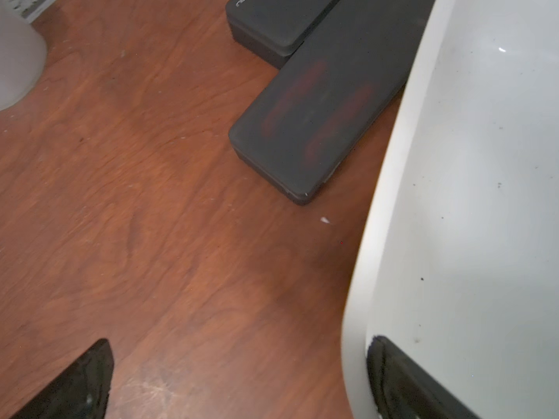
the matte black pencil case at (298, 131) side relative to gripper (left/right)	right
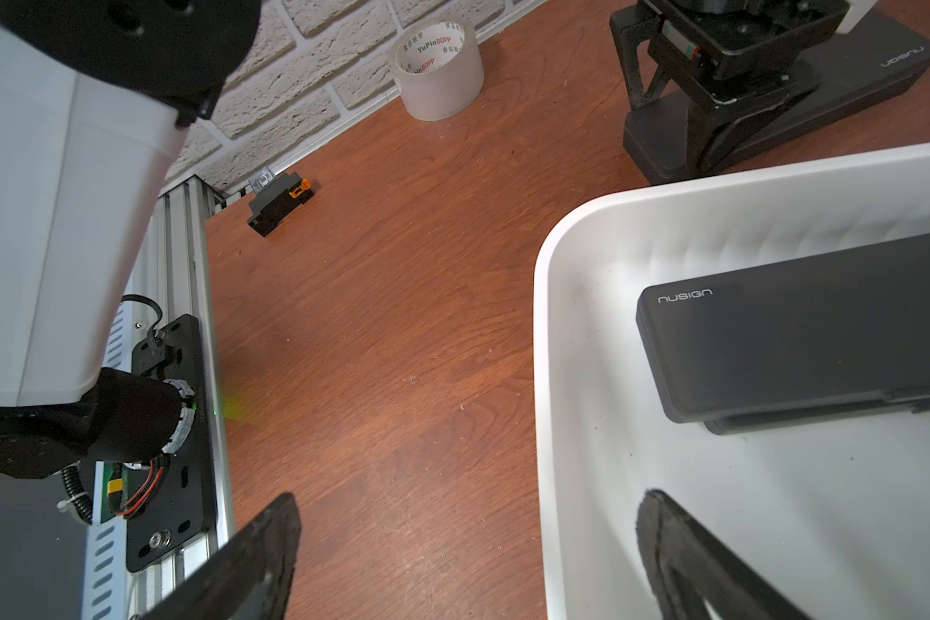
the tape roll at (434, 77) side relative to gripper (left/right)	left
